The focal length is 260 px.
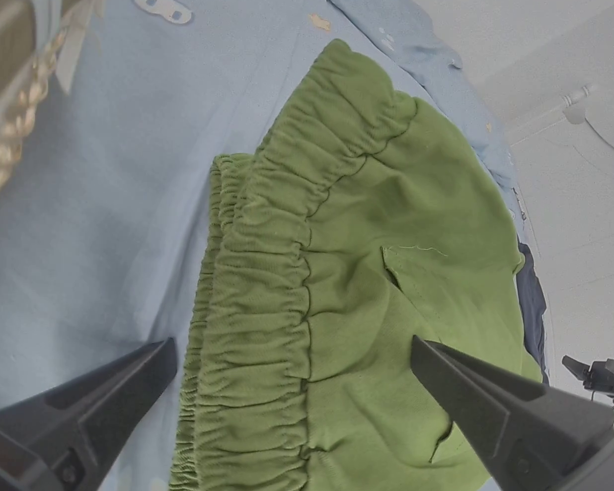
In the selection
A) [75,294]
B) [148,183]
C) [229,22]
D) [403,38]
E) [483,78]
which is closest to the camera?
[75,294]

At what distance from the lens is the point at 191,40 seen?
11.2cm

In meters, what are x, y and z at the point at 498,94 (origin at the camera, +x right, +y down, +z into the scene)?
(1.130, -0.836, 1.130)

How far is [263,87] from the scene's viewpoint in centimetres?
13.9

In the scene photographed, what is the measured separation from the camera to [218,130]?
0.365ft

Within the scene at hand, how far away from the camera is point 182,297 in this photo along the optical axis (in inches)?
3.31

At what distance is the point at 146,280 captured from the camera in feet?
0.25

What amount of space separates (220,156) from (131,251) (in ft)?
0.17

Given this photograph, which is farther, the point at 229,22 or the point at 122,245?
the point at 229,22

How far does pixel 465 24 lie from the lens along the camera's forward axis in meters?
0.94

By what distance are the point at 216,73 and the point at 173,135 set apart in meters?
0.05

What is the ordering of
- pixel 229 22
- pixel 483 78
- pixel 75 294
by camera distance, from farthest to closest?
1. pixel 483 78
2. pixel 229 22
3. pixel 75 294

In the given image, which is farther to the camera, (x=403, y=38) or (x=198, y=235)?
(x=403, y=38)

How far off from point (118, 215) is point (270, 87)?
121 mm

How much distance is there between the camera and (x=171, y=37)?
0.10m

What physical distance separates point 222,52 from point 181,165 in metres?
0.09

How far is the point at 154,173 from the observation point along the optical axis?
3.43 inches

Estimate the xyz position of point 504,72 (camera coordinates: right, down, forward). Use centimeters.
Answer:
(120.7, -99.4, 110.5)

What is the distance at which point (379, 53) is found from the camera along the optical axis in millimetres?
319

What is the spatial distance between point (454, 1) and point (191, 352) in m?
1.64

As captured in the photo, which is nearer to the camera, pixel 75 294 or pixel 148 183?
pixel 75 294

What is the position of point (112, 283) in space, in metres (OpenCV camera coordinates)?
(-0.062, 0.014, 0.070)

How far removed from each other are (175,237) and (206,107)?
0.07 metres
